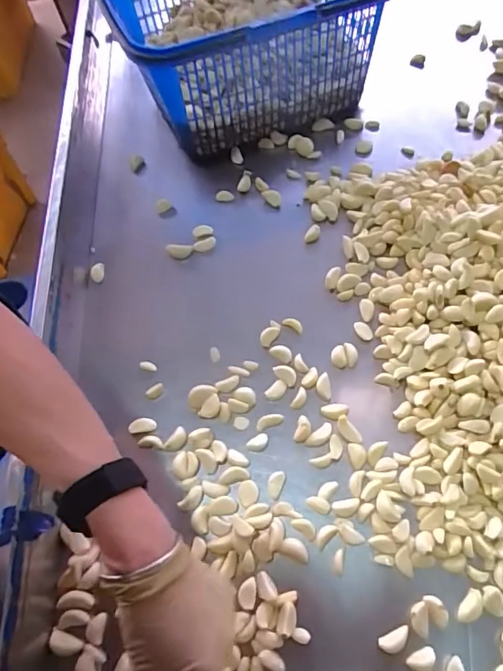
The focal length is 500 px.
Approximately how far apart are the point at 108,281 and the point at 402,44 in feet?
1.875

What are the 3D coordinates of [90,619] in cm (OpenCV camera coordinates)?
(-13.3, 24.4, 42.8)

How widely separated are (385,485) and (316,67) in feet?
1.830

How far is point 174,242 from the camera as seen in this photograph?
634 mm

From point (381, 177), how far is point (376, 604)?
49.2 cm

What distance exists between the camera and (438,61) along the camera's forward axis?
2.534 ft

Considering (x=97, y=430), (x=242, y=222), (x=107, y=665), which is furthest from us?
(x=242, y=222)

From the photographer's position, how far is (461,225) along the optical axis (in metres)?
0.535

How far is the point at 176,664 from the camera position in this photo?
1.059 ft

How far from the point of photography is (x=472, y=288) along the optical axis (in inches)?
20.08

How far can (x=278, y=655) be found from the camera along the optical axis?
1.298 feet

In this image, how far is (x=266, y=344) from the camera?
545mm

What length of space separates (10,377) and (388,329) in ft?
1.188

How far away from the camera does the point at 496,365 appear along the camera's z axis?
0.473 metres

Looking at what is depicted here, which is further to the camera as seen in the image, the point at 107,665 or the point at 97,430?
the point at 107,665

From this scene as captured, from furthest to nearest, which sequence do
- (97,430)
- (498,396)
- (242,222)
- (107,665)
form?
(242,222) → (498,396) → (107,665) → (97,430)

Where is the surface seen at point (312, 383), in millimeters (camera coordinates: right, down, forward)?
(68, 53, 518)

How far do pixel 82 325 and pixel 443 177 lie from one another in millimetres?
466

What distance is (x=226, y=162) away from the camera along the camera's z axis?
711 mm

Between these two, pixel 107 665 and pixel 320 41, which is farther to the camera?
pixel 320 41

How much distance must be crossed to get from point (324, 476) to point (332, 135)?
0.485 metres

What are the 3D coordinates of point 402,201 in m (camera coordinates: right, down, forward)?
(0.185, -0.156, 0.589)
